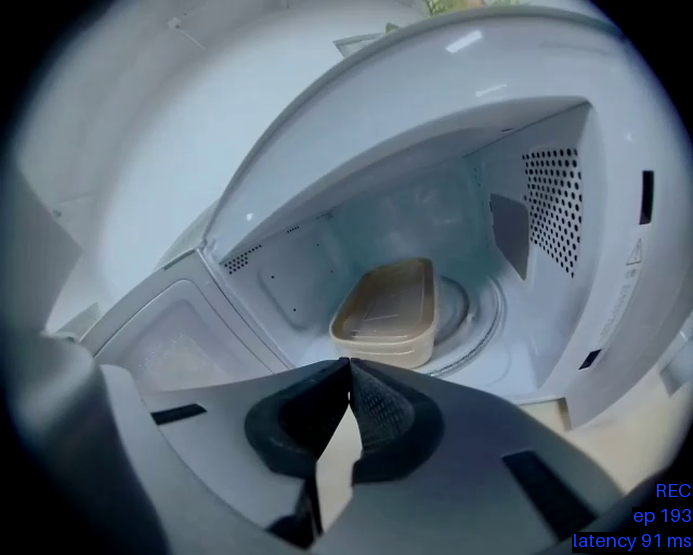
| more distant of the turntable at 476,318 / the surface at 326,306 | the surface at 326,306 |
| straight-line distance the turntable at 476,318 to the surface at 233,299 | 29.4 cm |
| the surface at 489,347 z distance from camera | 12.9 cm |
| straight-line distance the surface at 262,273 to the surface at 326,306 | 13.5 cm |
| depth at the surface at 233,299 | 17.2 cm |
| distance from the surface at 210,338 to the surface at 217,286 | 6.2 cm |
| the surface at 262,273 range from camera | 20.9 cm |
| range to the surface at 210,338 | 15.1 cm |
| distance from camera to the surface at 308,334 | 25.7 cm |
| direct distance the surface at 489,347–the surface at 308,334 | 24.8 cm |
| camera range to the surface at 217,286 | 15.9 cm |
